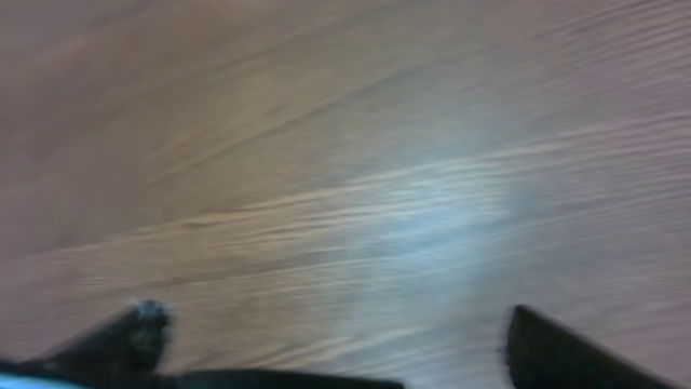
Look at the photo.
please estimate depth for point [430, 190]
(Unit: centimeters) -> 37.4 cm
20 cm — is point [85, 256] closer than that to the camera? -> no
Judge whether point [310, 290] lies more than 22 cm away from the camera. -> yes
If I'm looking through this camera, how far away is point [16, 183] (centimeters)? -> 55.8 cm
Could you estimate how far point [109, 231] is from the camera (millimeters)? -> 483 mm
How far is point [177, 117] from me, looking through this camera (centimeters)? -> 49.4 cm
